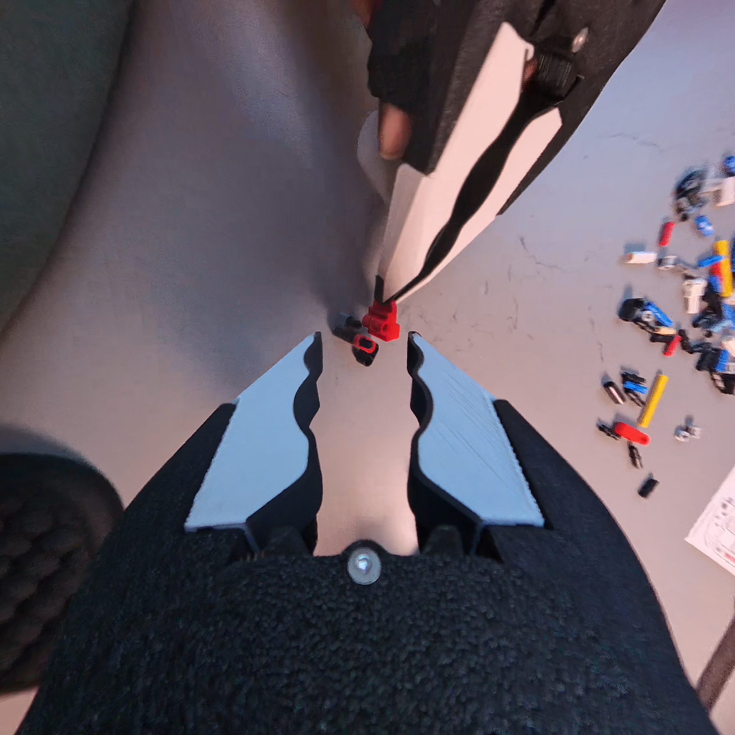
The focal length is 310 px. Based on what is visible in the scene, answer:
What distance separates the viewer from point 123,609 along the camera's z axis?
0.050m

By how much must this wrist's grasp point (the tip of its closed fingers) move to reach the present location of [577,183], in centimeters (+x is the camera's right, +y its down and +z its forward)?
(13.7, -10.6, 4.9)

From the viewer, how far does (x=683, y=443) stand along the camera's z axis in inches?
9.13

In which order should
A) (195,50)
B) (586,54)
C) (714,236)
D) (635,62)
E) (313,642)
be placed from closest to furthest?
(313,642) → (586,54) → (195,50) → (635,62) → (714,236)

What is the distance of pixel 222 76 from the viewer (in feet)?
0.554

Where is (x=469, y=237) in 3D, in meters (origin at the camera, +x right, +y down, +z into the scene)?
(0.049, -0.063, 0.149)

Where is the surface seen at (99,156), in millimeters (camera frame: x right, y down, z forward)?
(-143, -113, 165)

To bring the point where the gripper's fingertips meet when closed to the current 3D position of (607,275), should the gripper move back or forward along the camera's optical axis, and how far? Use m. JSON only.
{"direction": "forward", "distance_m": 0.058}

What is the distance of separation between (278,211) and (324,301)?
5.7 centimetres

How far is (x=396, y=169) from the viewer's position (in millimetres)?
130

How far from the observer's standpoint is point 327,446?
19.5 centimetres

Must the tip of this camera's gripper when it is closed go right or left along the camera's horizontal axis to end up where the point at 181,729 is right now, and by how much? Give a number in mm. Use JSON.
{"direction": "left", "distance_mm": 22}

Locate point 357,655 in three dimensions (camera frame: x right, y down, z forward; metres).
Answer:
(-0.001, 0.039, 0.042)

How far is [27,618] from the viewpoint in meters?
0.159

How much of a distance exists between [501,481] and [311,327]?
0.468 feet

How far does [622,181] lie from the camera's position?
20.5 cm

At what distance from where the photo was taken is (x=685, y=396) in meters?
0.228

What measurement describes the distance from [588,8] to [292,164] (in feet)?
0.456

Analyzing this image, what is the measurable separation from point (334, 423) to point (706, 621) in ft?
1.138

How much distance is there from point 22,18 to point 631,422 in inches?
15.07

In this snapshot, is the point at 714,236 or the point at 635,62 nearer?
the point at 635,62

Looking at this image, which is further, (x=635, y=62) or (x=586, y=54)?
(x=635, y=62)

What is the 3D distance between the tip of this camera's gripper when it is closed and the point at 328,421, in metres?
0.068

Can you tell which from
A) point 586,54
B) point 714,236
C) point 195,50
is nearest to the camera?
point 586,54

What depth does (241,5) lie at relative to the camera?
16.7 cm

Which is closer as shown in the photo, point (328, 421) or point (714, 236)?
point (328, 421)

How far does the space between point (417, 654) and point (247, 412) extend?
0.068m
